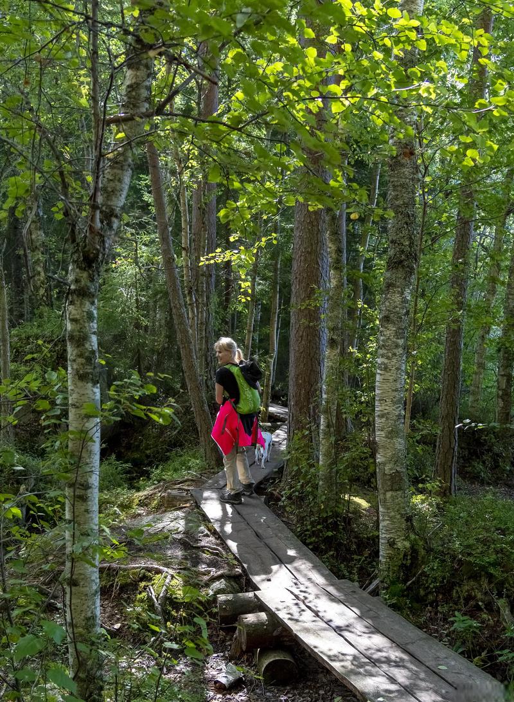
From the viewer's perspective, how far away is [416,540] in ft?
18.8

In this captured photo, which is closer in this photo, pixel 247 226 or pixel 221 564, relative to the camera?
pixel 247 226

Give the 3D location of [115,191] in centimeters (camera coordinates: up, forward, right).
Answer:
(98, 338, -88)

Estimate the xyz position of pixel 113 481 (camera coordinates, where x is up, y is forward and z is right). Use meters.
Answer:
(-2.81, 11.82, -3.10)

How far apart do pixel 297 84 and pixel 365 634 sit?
13.8ft

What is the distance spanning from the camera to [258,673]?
4.72 meters

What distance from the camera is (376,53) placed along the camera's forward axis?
407 centimetres

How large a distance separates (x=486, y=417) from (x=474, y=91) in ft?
39.8

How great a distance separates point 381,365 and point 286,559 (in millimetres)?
2434

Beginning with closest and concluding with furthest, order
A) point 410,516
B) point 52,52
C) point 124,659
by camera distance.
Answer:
point 52,52 < point 124,659 < point 410,516

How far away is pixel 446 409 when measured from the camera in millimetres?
11477

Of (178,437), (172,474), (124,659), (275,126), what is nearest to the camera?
(275,126)

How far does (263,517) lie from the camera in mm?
7469

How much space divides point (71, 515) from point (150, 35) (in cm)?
256

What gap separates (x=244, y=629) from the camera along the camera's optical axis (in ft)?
16.2

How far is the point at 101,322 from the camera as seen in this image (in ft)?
47.2

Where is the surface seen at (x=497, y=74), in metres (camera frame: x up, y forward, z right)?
(2.32, 4.59, 2.02)

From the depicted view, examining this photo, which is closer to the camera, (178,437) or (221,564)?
(221,564)

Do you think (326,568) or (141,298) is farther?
(141,298)

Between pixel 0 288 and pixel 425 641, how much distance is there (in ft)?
30.6

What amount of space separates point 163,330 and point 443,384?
24.5ft

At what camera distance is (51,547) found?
16.1 feet

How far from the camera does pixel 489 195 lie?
373 inches
